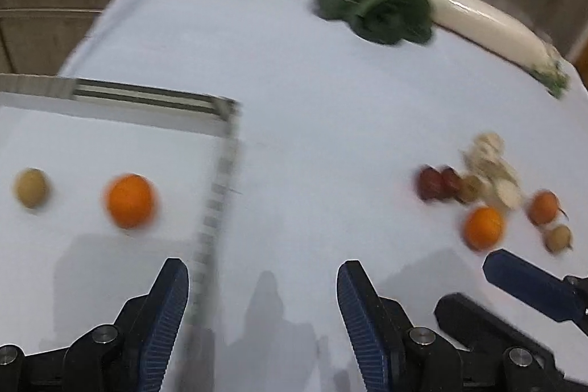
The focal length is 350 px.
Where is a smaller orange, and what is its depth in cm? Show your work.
Pixel: (131, 197)
Edges: (119, 177), (143, 224)
Size in the image = √((143 - 119)² + (224 - 177)²) = 53 px
Physical size ≈ 3.0 cm
Depth = focal length · physical size / size in the image = 350 · 3.0 / 53 = 19.8 cm
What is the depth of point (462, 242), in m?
0.233
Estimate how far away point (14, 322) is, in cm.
15.6
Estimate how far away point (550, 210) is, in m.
0.235
